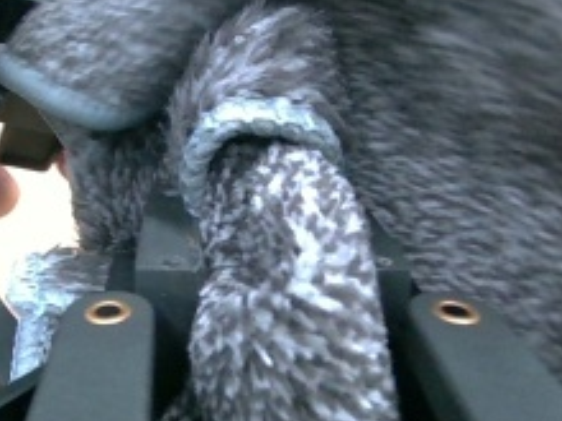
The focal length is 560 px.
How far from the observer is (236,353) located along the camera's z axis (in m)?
0.068

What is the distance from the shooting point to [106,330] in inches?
2.59

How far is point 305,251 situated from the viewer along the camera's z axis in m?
0.071

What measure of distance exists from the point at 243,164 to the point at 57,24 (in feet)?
0.177

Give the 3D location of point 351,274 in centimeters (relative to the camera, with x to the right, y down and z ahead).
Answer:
(0.8, 0.8, 7.2)

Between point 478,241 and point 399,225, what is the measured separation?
0.013 m

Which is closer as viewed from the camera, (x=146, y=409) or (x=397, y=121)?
(x=146, y=409)

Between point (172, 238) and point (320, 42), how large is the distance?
0.038 meters

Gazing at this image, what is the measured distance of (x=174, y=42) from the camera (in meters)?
0.084

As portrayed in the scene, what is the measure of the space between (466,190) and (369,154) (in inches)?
0.65

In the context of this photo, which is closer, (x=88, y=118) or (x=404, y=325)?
(x=404, y=325)

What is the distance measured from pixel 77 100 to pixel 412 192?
0.214 ft

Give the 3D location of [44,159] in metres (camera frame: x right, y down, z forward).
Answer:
(-0.071, -0.015, 0.159)

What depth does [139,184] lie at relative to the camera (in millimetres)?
97

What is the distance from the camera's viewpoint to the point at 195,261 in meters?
0.080

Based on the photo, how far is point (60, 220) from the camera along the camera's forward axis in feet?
0.971

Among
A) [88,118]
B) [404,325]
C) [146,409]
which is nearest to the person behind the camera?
[146,409]

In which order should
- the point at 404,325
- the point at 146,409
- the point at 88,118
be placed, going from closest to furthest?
the point at 146,409 < the point at 404,325 < the point at 88,118

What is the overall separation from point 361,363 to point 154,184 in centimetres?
4.7

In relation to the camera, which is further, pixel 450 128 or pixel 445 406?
pixel 450 128

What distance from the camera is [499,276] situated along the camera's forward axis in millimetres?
96

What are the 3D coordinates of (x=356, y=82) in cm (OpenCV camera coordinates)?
(1.2, -2.1, 9.2)

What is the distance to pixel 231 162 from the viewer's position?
82 mm
